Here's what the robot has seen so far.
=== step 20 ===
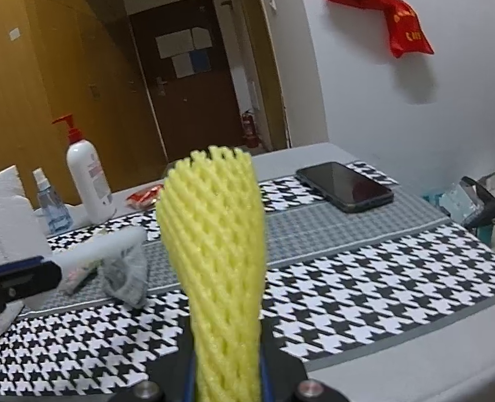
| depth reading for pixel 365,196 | 0.382m |
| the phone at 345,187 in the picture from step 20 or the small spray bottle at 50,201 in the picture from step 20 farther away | the small spray bottle |
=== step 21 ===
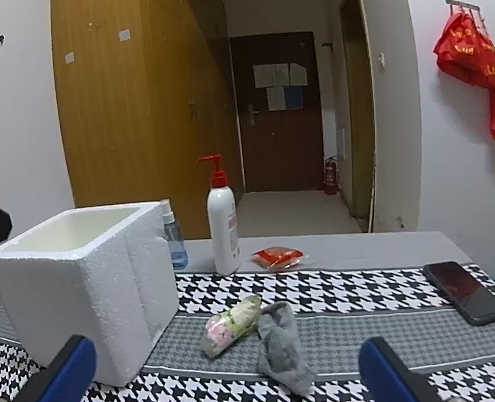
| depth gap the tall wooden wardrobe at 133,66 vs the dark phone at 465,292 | 1.070m |
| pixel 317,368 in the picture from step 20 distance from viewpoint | 0.186m |
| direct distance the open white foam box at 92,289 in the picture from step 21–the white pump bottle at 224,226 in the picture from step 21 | 0.280m |
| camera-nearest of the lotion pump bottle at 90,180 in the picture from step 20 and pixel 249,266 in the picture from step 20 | pixel 249,266 in the picture from step 20 |
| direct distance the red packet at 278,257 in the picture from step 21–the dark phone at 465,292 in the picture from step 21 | 0.319m |
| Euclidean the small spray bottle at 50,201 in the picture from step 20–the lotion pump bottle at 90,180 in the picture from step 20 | 0.116m |
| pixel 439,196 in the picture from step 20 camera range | 1.577m |
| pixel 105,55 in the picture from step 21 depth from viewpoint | 1.445m |
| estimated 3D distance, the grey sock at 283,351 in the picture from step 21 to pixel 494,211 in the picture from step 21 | 1.589m |
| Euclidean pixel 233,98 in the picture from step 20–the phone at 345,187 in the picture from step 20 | 3.715m |
